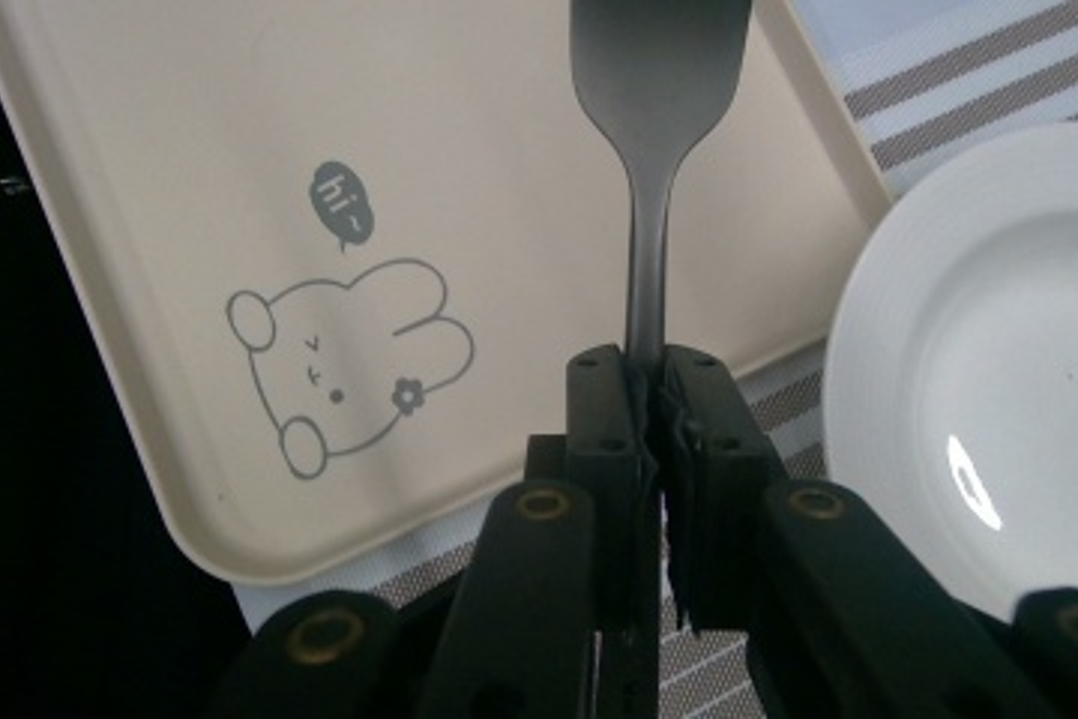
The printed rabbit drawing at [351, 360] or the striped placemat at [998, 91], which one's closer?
printed rabbit drawing
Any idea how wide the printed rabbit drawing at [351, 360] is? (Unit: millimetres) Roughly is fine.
67
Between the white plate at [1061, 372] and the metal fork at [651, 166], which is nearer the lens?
metal fork
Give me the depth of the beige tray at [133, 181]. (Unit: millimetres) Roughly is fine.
224
